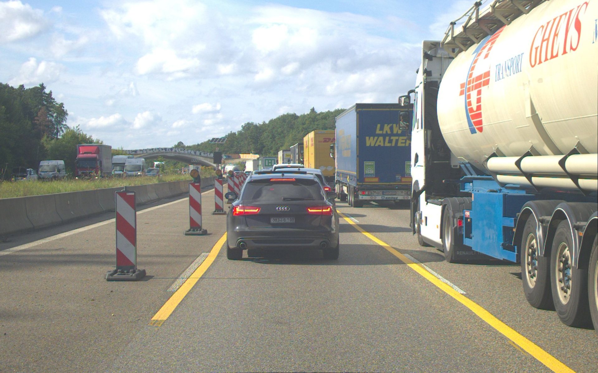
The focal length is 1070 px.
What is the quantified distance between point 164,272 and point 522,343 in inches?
293

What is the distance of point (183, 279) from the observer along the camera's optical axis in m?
14.6

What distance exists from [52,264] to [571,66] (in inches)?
379

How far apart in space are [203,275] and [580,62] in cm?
704

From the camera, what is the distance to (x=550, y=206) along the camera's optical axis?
1142 cm

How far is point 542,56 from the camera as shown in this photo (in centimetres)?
1092

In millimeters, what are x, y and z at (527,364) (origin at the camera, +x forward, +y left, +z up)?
(8365, -1808, -1414)

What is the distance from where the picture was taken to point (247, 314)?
36.2 feet

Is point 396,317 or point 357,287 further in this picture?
point 357,287

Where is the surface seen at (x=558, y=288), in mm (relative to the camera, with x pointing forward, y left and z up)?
(10954, -2680, -1078)

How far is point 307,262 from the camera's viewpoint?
17.3 m

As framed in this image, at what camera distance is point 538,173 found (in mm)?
11890

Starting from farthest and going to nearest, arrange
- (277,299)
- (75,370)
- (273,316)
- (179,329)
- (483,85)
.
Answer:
(483,85)
(277,299)
(273,316)
(179,329)
(75,370)

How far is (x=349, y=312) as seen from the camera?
11242 mm

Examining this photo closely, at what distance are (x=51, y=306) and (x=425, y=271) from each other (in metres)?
6.16

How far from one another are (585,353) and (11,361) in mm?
4644

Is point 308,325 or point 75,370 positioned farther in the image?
point 308,325

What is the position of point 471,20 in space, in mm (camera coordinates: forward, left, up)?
(16323, -2671, 2465)

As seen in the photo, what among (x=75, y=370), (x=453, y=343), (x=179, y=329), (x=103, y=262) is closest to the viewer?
(x=75, y=370)

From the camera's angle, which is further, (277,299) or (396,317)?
(277,299)

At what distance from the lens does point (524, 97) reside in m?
12.1

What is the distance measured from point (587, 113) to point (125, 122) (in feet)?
22.9

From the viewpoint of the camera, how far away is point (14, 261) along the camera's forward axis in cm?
1726
